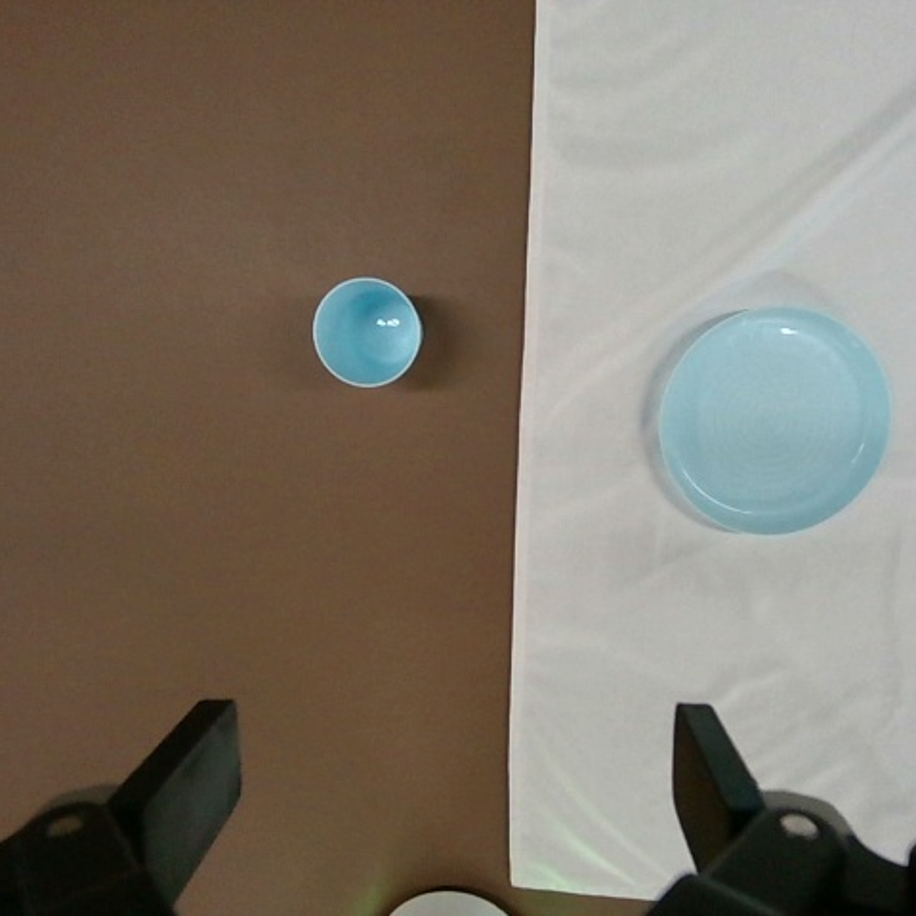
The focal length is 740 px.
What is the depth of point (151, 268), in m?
0.60
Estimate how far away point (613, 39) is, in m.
0.56
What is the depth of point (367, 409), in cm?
61.5
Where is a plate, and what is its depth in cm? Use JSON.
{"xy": [773, 424], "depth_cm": 60.3}
